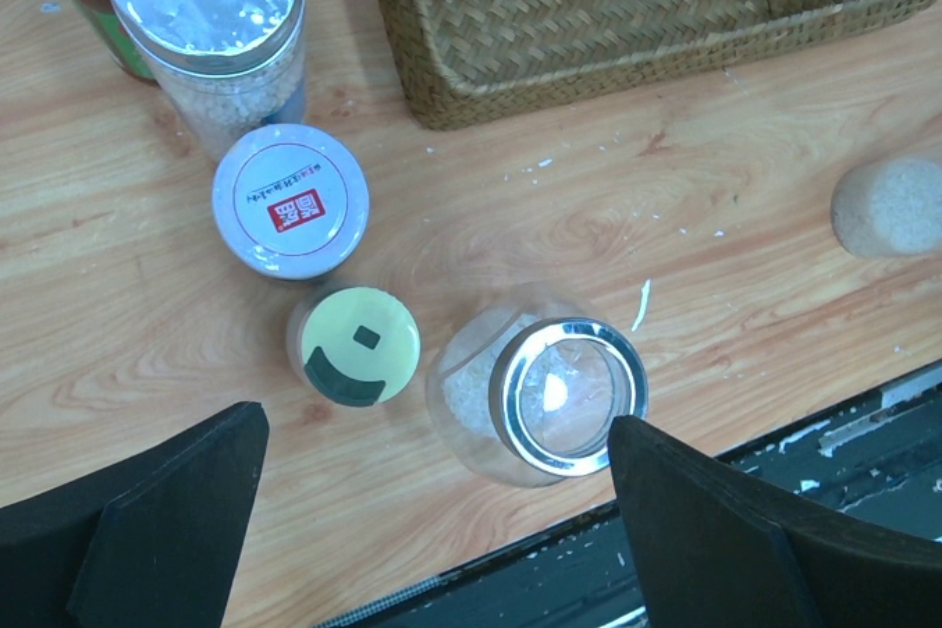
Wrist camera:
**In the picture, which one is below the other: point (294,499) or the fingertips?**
point (294,499)

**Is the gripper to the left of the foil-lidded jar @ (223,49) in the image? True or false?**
false

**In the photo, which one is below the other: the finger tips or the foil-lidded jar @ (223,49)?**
the finger tips

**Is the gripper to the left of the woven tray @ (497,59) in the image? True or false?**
true

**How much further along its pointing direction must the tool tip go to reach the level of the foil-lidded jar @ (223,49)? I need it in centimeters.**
9.8 centimeters

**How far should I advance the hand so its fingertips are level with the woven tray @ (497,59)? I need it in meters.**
0.268 meters

